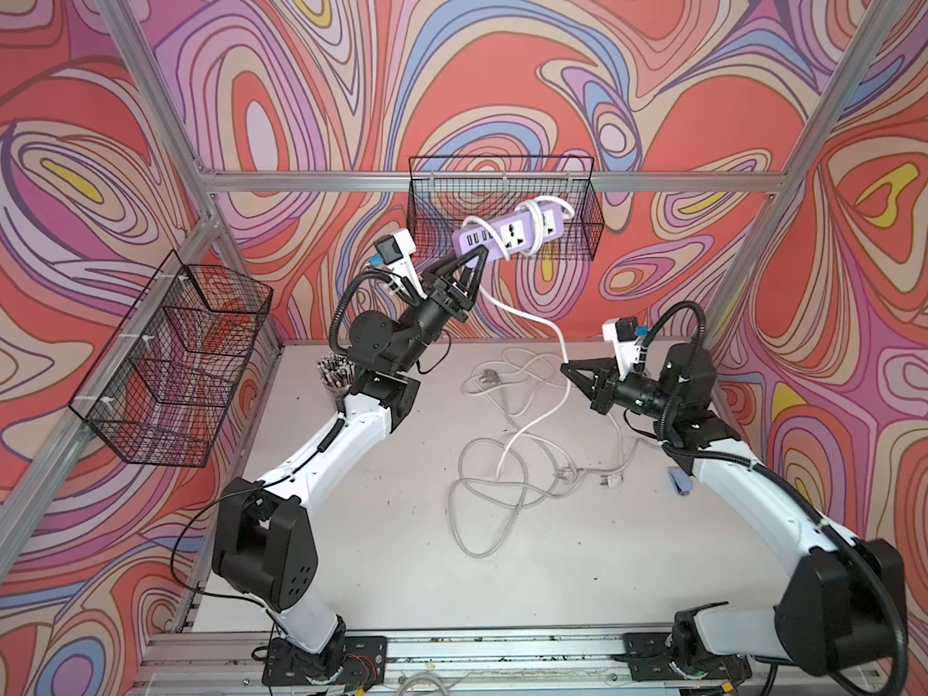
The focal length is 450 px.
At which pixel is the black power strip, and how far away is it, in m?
(519, 449), 1.012 m
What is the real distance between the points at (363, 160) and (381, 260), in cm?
44.6
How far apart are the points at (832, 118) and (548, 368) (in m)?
0.72
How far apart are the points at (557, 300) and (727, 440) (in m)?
0.67
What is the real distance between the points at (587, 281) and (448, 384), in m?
0.44
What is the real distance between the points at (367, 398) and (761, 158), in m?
0.92
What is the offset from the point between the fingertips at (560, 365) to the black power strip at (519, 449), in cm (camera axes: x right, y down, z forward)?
-4.2, 18.0, 25.3
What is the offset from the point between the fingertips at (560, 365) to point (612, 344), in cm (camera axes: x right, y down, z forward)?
6.0, -2.9, -8.6
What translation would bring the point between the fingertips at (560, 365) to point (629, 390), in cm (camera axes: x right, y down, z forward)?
9.0, 4.1, -7.4
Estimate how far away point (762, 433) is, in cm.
101.0
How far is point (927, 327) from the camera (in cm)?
64.5
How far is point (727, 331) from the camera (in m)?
1.15
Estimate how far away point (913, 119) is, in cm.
66.9
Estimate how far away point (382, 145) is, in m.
0.88
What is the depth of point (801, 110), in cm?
82.9
